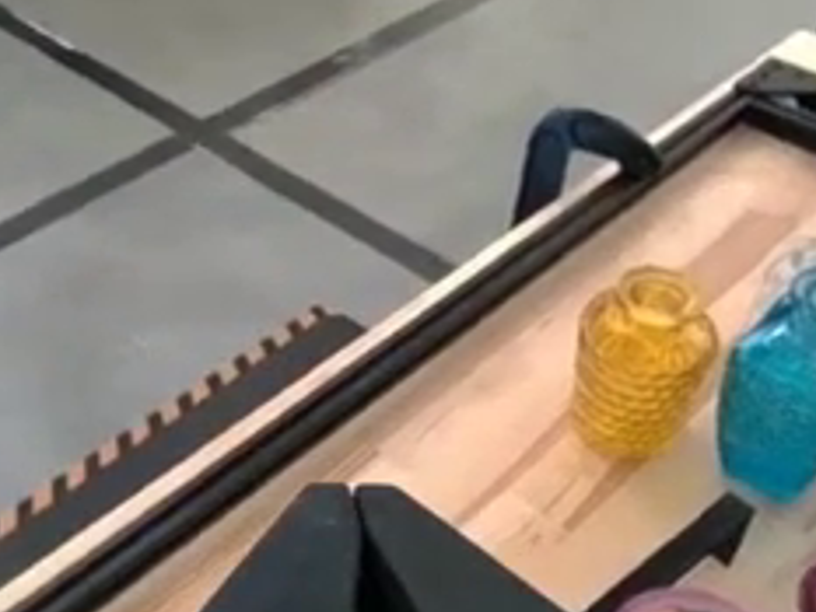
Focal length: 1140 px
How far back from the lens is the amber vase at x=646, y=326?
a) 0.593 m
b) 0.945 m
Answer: a
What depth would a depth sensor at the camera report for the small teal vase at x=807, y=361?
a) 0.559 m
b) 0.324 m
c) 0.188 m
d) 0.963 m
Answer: a
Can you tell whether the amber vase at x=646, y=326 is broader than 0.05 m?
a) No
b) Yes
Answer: b
